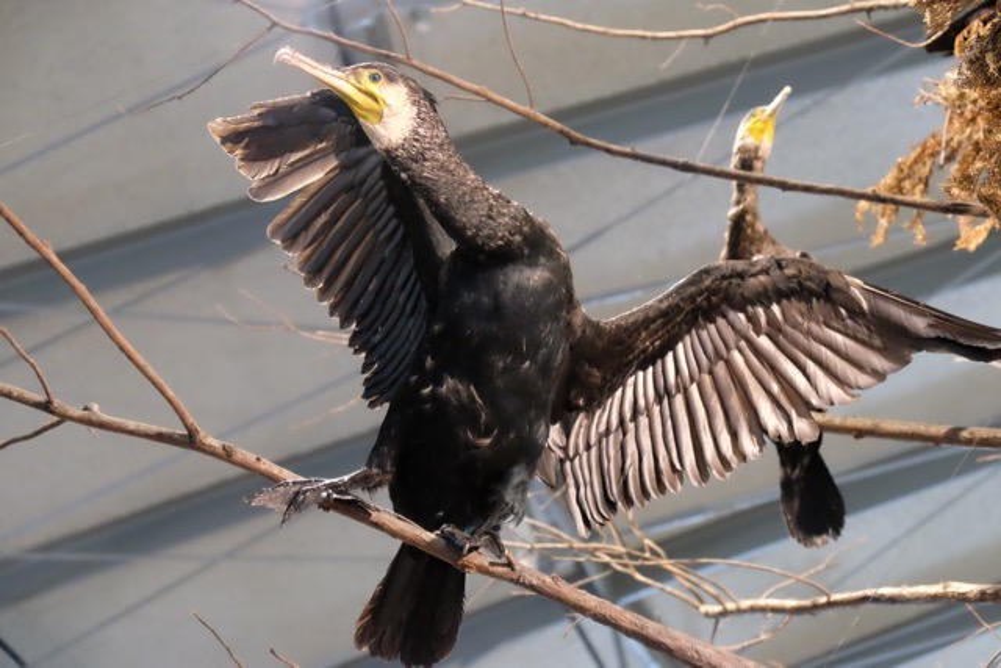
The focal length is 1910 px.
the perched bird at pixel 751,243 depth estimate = 2.67m
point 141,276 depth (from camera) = 2.03m
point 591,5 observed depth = 2.40m
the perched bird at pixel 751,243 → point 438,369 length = 0.81m
